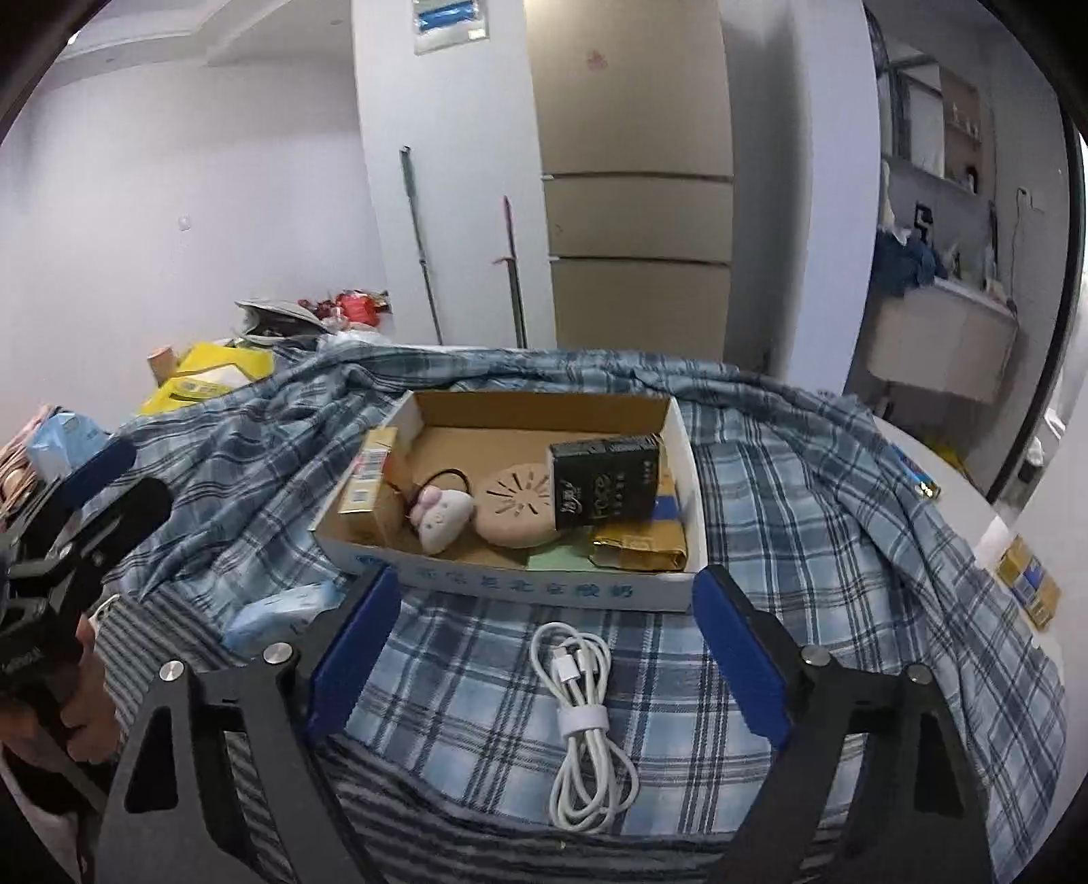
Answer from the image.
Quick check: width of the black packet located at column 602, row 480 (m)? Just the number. 0.062
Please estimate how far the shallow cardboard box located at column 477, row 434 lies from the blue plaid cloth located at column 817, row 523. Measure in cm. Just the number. 30.0
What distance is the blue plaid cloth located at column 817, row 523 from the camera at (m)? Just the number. 0.263
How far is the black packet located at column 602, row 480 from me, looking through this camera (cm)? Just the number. 23.2
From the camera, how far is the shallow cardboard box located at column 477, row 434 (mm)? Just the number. 381
